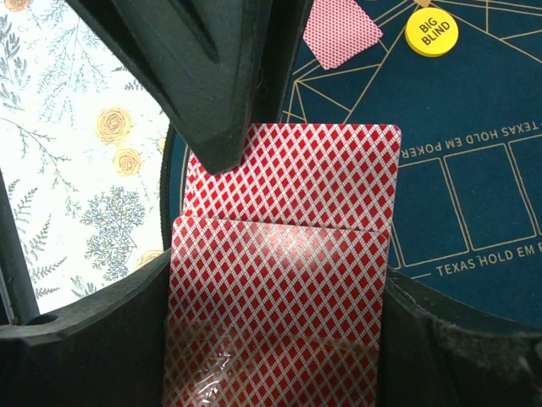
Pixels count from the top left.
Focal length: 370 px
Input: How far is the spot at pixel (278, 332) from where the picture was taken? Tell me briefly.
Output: 104 millimeters.
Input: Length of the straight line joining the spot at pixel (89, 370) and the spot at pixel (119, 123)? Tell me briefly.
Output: About 324 millimeters, straight-line.
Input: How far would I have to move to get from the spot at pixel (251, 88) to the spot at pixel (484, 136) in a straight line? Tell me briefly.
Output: Straight line: 316 millimeters.
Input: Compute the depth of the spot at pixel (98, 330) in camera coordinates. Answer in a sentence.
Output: That's 70 millimeters.
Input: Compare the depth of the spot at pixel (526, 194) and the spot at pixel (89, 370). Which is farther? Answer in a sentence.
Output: The spot at pixel (526, 194) is further away.
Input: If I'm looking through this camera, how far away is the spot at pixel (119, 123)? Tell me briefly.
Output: Looks like 350 millimeters.
